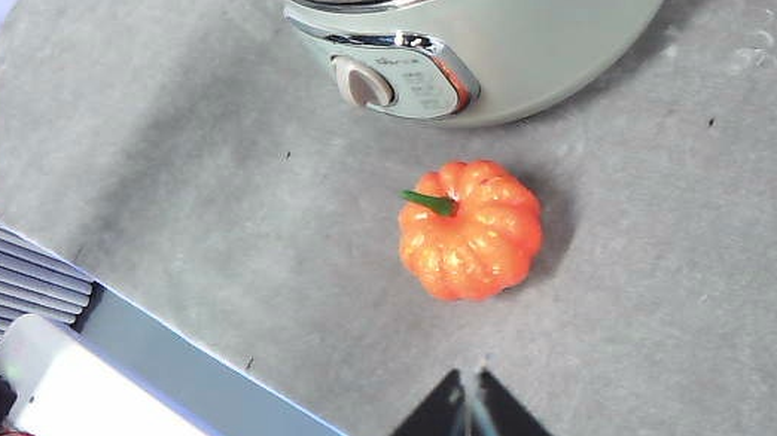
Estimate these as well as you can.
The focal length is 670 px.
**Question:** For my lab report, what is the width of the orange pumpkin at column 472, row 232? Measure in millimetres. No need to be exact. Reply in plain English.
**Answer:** The width across the orange pumpkin at column 472, row 232 works out to 80 mm.

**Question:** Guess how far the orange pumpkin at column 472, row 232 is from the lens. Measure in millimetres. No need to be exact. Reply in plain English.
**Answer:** The distance between the camera and the orange pumpkin at column 472, row 232 comes out to 363 mm.

